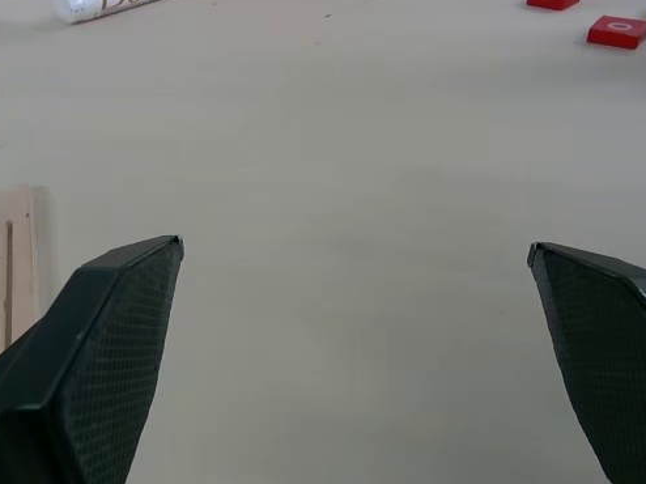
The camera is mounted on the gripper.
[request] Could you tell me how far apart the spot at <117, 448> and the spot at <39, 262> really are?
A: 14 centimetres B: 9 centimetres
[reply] A
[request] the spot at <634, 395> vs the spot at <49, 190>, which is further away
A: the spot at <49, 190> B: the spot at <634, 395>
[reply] A
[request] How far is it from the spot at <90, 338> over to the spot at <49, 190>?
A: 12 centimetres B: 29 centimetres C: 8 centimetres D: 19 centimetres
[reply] D
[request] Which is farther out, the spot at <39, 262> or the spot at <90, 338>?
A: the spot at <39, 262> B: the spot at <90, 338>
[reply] A
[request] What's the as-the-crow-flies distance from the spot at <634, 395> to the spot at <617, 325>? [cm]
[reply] 1 centimetre
